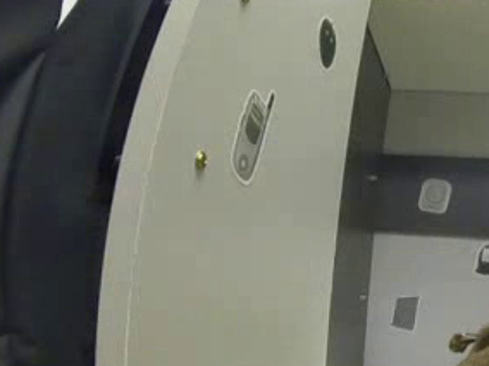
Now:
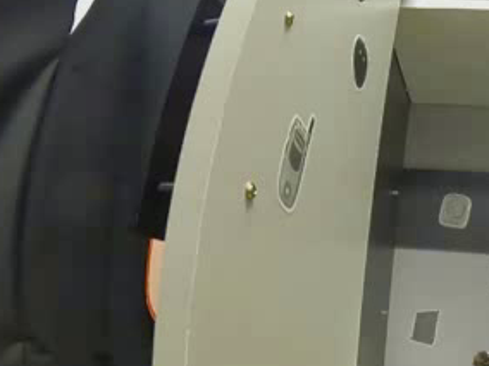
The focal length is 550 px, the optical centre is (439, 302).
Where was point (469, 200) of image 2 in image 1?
[448, 185]
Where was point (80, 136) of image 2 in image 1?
[66, 129]
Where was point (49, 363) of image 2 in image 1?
[35, 355]
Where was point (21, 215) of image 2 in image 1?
[7, 208]
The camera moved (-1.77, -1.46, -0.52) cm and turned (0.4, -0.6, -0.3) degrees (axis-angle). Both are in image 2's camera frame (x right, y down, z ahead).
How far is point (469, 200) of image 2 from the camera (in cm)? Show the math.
Same point in image 1: (448, 185)
Lens distortion: too large to triangulate
Estimated depth ≈ 70.8 cm
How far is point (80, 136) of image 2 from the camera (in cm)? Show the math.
Same point in image 1: (66, 129)
Lens distortion: too large to triangulate
Estimated depth ≈ 85.3 cm
